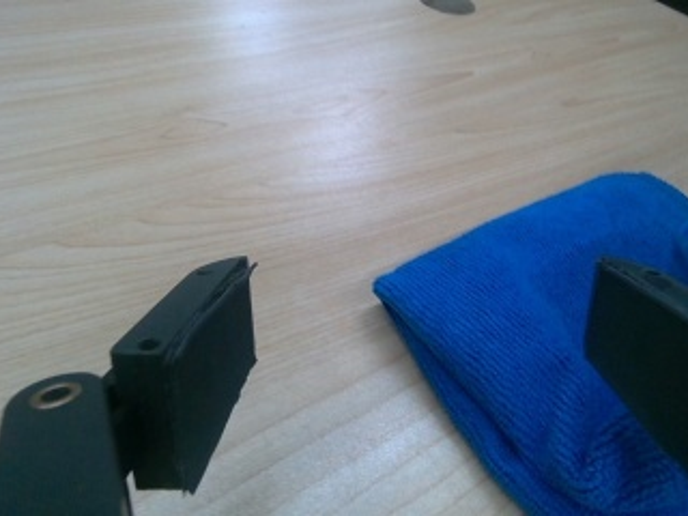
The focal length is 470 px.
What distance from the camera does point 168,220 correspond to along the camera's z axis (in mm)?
195

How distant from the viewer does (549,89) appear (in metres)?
0.308

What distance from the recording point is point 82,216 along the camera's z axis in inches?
7.53

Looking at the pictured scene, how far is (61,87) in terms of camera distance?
9.70 inches

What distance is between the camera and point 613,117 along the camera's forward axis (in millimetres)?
294

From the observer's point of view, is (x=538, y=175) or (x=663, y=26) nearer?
(x=538, y=175)

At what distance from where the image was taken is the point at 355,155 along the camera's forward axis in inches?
9.30

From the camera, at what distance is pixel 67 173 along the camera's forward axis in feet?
0.677

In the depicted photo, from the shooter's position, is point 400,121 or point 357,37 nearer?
point 400,121

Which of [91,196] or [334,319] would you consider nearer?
[334,319]

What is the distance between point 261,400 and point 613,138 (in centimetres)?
26.0

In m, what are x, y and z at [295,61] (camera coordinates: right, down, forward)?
(-0.030, -0.122, 0.291)

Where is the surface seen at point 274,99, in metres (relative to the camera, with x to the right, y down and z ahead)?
(-0.038, -0.087, 0.260)

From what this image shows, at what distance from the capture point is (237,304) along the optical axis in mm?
90

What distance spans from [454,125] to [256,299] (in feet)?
0.528

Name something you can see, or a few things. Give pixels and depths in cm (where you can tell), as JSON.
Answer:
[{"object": "insert", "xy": [448, 5]}, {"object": "cloth", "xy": [560, 323], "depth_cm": 15.2}]

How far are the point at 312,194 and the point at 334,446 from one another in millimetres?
113

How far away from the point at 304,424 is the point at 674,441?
0.332 feet
